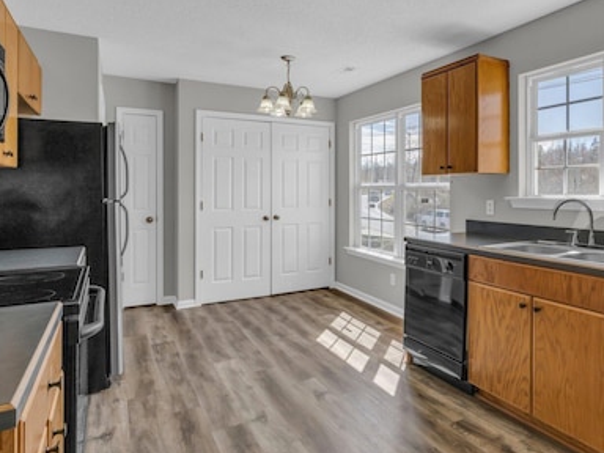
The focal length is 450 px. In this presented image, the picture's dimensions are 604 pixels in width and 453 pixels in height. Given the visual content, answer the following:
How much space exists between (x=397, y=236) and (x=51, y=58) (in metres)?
3.30

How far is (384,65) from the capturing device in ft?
13.4

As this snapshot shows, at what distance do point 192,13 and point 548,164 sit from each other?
2625 mm

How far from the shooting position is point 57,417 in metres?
1.55

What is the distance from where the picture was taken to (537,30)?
2.79m

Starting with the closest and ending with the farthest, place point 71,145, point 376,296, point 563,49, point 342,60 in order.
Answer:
point 563,49 < point 71,145 < point 342,60 < point 376,296

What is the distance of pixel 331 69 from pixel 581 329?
3.23m

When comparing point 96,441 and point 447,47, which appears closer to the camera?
point 96,441

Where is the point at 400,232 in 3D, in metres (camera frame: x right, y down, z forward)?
(1.04, 0.05, 4.60)

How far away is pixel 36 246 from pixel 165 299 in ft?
7.82

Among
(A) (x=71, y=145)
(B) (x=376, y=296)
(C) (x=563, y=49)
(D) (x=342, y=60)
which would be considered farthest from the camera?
(B) (x=376, y=296)

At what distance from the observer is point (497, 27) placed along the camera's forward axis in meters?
2.97

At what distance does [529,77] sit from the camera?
9.63 feet

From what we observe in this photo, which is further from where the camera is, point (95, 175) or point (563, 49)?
point (95, 175)

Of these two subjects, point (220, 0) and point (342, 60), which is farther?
point (342, 60)

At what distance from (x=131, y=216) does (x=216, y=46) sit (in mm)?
2198

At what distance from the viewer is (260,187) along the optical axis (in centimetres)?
536

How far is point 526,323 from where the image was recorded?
7.63 ft

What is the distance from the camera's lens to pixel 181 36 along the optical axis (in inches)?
141

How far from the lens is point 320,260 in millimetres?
5702

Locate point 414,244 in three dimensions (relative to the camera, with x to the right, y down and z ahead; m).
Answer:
(0.82, 0.13, 3.17)

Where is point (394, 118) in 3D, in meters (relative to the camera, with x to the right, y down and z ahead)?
(0.98, -1.14, 4.60)

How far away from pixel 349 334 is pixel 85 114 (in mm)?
2711
